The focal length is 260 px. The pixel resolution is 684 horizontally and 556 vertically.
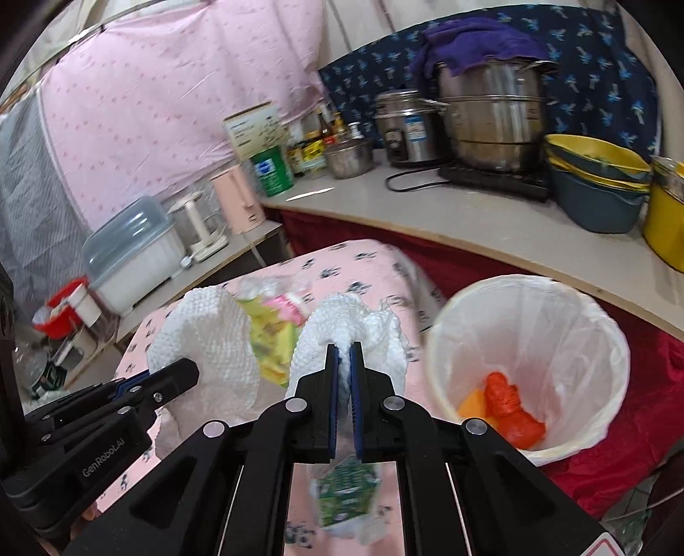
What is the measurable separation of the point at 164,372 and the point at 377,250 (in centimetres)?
41.9

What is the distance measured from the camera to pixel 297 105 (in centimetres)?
107.1

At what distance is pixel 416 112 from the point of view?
0.629 m

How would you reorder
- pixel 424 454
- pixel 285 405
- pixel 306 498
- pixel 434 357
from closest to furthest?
pixel 424 454
pixel 285 405
pixel 306 498
pixel 434 357

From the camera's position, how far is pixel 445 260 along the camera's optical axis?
1.795ft

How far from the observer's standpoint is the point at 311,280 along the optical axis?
47.9 cm

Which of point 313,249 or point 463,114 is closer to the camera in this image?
point 463,114

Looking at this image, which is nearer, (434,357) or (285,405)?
(285,405)

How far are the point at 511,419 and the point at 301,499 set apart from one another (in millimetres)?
346

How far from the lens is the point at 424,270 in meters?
0.601

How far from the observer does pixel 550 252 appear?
0.307 m

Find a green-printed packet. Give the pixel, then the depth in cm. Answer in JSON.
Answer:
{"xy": [346, 492], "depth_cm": 17.5}

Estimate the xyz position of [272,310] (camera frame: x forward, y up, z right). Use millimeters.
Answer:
(307, -27, -85)

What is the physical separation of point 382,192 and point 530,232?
0.396 m

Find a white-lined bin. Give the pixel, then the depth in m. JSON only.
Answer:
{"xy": [526, 363], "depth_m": 0.362}

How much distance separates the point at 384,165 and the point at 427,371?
0.813m

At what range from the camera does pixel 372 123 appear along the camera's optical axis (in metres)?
1.076

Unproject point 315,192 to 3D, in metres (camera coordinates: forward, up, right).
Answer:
(0.832, 0.314, -0.092)

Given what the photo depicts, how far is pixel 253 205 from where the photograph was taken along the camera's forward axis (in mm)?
896
